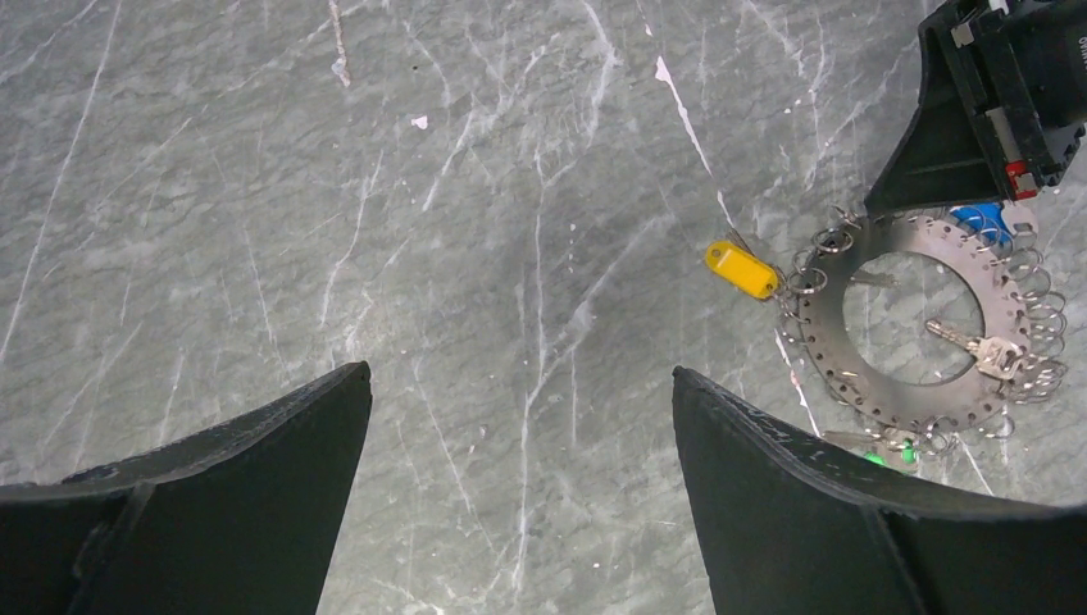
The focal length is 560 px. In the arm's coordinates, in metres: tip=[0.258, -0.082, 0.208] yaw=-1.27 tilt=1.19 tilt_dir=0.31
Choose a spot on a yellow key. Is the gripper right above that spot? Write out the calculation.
Yellow key: at (730, 262)
Going straight down, the gripper lands at: (542, 434)
Offset right in the image ≈ 0.120 m
Offset up in the image ≈ 0.108 m
Image right, in the arm's axes = (cos(yaw), sin(yaw)) = (cos(-1.27), sin(-1.27)) = (0.296, -0.955)
Image up, in the arm's axes = (-sin(yaw), cos(yaw)) = (0.955, 0.296)
Move = offset right × image right + offset up × image up = 0.120 × (0.296, -0.955) + 0.108 × (0.955, 0.296) = (0.139, -0.083) m
New position = tip + move = (0.258, -0.082) + (0.139, -0.083) = (0.397, -0.165) m
Distance to move = √(0.139² + (-0.083)²) = 0.162 m
Lined up (within 0.02 m)? 0.162 ≥ 0.02, so no
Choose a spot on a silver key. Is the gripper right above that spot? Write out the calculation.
Silver key: at (997, 355)
Going straight down, the gripper lands at: (542, 434)
Offset right in the image ≈ 0.280 m
Offset up in the image ≈ 0.048 m
Image right, in the arm's axes = (cos(yaw), sin(yaw)) = (cos(-1.27), sin(-1.27)) = (0.296, -0.955)
Image up, in the arm's axes = (-sin(yaw), cos(yaw)) = (0.955, 0.296)
Move = offset right × image right + offset up × image up = 0.280 × (0.296, -0.955) + 0.048 × (0.955, 0.296) = (0.129, -0.253) m
New position = tip + move = (0.258, -0.082) + (0.129, -0.253) = (0.387, -0.335) m
Distance to move = √(0.129² + (-0.253)²) = 0.284 m
Lined up (within 0.02 m)? 0.284 ≥ 0.02, so no
